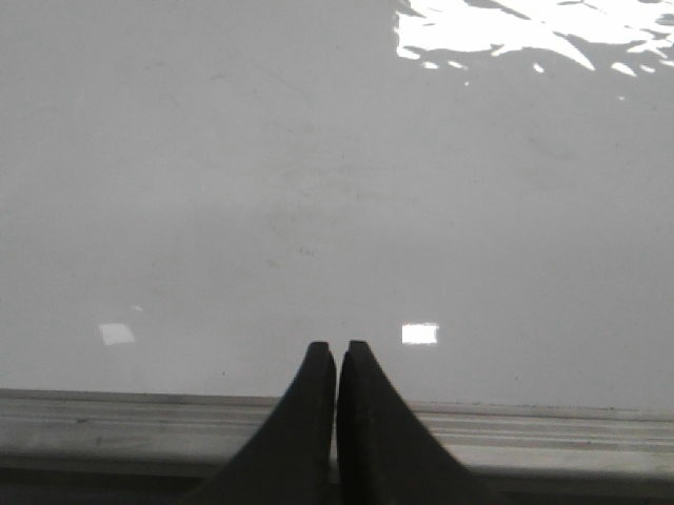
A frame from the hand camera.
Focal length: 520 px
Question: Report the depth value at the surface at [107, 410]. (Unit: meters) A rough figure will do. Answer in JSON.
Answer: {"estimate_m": 0.18}

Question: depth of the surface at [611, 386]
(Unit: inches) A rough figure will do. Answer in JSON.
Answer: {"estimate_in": 7}

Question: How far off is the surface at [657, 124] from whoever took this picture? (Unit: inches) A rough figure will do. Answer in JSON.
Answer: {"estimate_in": 7}

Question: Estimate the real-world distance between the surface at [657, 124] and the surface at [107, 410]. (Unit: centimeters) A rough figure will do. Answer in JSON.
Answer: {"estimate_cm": 21}

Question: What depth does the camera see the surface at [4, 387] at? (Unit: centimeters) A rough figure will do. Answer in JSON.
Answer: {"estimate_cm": 18}

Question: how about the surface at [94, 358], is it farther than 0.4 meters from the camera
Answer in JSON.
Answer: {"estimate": false}

